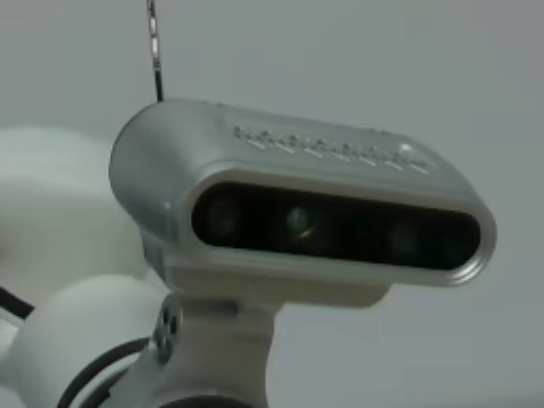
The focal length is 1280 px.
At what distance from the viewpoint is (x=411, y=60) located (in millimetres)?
769

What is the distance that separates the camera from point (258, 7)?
2.458ft

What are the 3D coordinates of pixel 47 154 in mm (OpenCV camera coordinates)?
(-86, -19, 494)

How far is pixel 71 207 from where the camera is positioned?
1.586 ft

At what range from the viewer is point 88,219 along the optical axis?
485mm

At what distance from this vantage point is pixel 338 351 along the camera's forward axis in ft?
2.660

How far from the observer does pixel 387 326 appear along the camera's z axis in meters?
0.811

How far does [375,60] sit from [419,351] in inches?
7.47

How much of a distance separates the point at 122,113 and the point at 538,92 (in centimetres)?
25.3

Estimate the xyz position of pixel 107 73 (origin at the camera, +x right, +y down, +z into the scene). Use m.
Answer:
(-0.096, -0.076, 0.750)

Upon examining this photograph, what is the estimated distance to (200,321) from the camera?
0.350 m

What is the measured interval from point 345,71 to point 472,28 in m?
0.080

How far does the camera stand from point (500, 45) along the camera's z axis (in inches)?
30.45

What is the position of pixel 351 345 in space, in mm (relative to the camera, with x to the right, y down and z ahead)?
(50, 90, 811)

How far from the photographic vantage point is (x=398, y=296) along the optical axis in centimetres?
80.7

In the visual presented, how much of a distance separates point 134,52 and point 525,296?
29.1 cm
